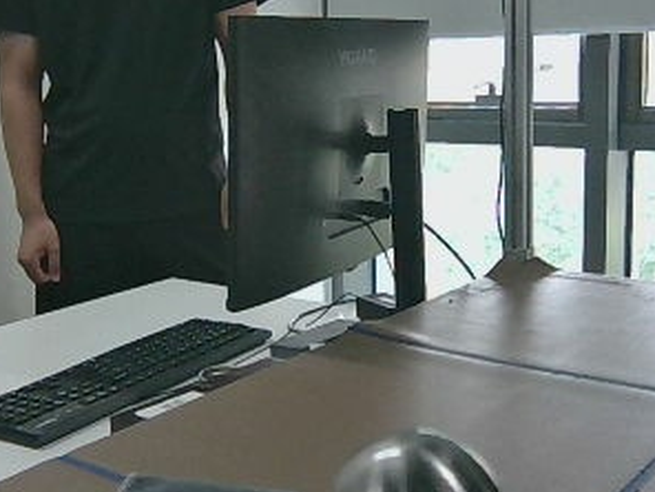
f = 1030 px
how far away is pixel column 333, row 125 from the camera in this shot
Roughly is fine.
Roughly 125 cm

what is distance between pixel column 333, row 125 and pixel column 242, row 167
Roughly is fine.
Roughly 19 cm

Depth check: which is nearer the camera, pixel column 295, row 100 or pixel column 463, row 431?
Pixel column 463, row 431

